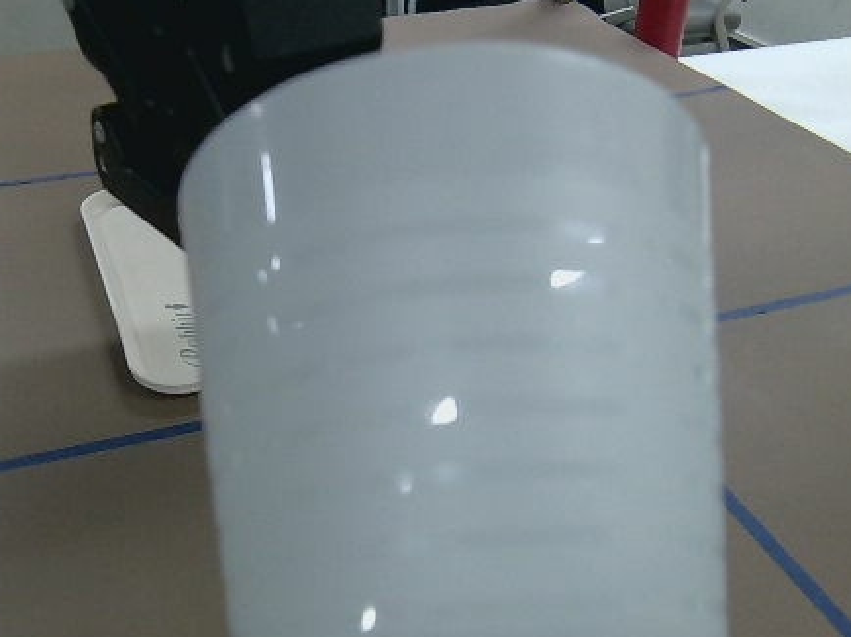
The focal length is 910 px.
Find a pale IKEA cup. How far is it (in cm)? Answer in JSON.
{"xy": [448, 242], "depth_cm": 14.3}
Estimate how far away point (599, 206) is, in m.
0.15
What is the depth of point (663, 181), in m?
0.16
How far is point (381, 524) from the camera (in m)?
0.14
